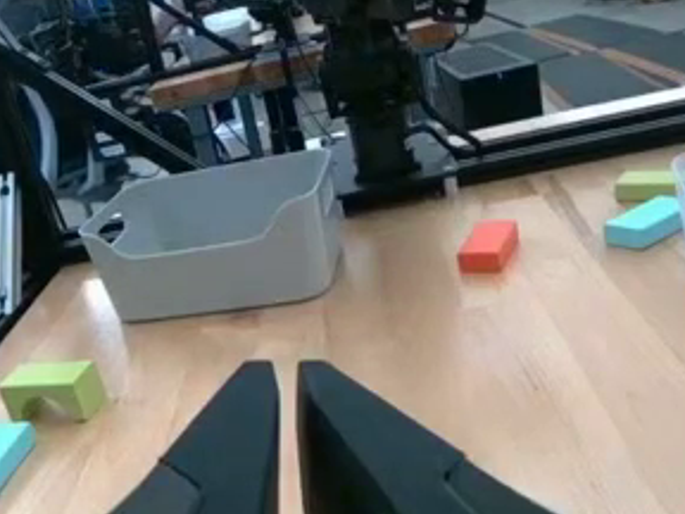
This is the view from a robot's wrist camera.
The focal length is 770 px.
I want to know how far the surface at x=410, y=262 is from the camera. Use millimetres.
Roughly 613 millimetres.
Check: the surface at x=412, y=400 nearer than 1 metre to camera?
yes
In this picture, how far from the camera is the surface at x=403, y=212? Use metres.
The surface at x=403, y=212 sits about 0.721 metres away.
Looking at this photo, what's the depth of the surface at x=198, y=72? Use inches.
78.3 inches, roughly.
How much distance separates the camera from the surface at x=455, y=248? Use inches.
Looks like 24.5 inches.
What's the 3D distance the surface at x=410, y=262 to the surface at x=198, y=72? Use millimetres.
It's about 1521 millimetres.
